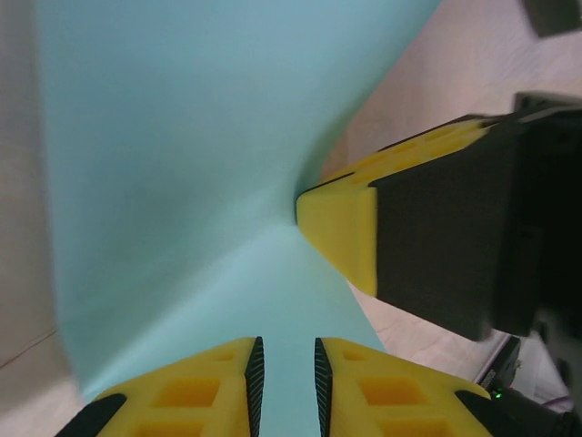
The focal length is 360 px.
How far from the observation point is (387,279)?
0.104 m

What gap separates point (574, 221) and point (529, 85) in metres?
0.251

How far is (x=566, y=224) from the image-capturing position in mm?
88

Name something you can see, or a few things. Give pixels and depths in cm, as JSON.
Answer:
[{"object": "pale paper", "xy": [182, 182], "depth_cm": 9.9}]

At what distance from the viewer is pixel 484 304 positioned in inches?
3.77

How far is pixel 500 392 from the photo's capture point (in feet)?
1.224

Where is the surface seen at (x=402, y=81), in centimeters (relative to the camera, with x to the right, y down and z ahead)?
(5.2, -6.2, 16.0)

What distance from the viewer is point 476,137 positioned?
9.3 cm

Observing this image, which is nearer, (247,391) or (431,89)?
(247,391)

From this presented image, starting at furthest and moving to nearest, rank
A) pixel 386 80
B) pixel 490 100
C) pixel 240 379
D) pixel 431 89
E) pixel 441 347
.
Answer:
pixel 441 347, pixel 490 100, pixel 431 89, pixel 386 80, pixel 240 379

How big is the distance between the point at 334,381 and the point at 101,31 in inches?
3.47

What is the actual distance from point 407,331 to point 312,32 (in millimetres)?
183

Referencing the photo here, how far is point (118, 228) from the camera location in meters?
0.090

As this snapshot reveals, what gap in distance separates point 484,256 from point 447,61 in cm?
13.4

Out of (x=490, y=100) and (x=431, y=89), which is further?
(x=490, y=100)

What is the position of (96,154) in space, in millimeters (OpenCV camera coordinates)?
(-44, -15, 83)

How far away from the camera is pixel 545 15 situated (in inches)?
4.13

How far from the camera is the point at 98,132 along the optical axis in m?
0.082
